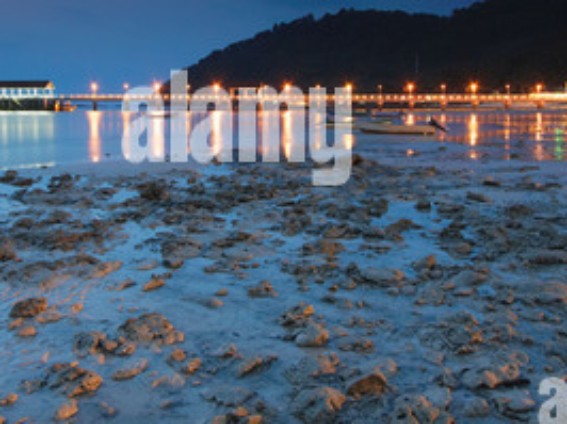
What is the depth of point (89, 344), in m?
5.03
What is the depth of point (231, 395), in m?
4.10
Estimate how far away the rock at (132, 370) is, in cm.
450.8
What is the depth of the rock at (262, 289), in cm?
639.1
